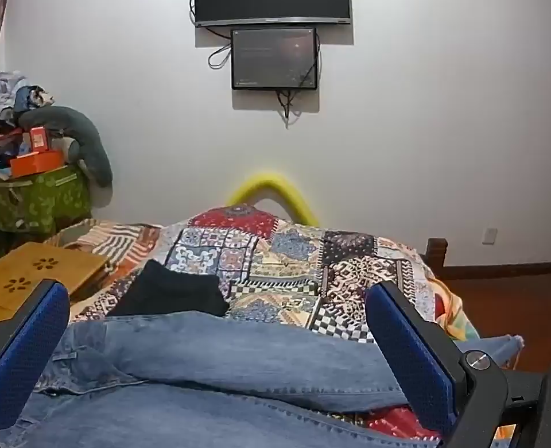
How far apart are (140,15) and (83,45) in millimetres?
378

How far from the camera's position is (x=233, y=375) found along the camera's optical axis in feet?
1.40

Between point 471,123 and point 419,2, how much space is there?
635 millimetres

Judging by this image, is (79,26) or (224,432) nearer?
(224,432)

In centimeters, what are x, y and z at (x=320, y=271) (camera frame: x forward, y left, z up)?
(84.1, -10.9, -11.4)

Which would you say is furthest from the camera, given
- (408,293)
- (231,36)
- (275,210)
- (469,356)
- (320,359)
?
(275,210)

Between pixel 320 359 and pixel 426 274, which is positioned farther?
pixel 426 274

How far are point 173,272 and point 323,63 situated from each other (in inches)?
47.24

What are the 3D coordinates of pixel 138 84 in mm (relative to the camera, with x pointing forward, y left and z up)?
(1600, 683, 706)

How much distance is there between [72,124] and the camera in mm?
1497

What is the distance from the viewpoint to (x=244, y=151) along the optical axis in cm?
168.3

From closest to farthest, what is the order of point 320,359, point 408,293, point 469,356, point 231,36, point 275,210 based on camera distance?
point 469,356 → point 320,359 → point 408,293 → point 231,36 → point 275,210

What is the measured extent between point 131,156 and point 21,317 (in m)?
1.83

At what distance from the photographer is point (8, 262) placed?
0.82 m

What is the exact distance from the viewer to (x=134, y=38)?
151.9 centimetres

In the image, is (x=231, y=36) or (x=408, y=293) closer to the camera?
(x=408, y=293)

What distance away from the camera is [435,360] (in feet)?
0.27

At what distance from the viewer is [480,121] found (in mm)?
1528

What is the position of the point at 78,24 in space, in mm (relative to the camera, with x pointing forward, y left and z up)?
(1496, 1044, 1087)

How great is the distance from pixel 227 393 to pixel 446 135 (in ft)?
5.24

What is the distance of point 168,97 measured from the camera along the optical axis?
1615 mm

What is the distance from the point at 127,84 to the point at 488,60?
1.86 meters

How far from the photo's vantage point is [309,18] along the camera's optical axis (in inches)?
54.34
